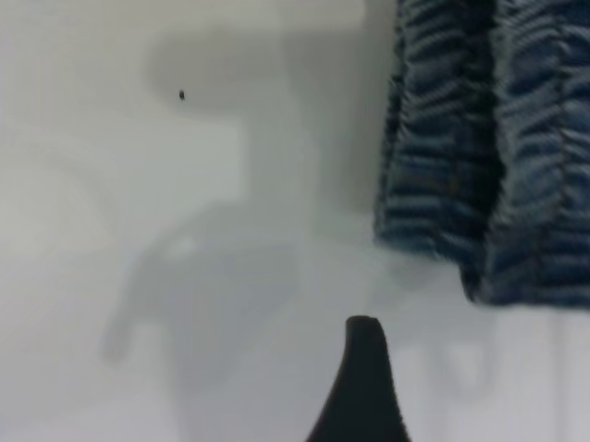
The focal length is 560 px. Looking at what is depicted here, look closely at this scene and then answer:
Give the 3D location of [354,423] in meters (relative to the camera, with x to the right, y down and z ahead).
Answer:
(0.009, 0.030, 0.085)

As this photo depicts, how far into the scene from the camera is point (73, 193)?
0.861 feet

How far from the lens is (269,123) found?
267mm

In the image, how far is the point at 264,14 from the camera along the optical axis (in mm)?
266

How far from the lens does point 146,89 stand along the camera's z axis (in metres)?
0.26

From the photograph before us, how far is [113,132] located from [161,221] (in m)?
0.05

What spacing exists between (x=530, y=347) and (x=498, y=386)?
0.96 inches

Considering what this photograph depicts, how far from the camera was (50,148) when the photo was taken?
0.859 ft

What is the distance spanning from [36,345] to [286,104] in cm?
16.0

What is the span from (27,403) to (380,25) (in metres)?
0.24

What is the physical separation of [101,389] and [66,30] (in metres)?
0.17

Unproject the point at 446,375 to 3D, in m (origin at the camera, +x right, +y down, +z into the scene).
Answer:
(0.072, 0.074, 0.271)

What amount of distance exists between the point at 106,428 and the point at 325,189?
15.0cm

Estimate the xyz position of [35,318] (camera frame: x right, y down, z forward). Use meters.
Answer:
(-0.118, 0.045, 0.262)

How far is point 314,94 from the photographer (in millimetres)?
268

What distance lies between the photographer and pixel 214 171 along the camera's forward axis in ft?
0.87

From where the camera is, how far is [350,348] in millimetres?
108

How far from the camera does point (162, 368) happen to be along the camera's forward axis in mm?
265
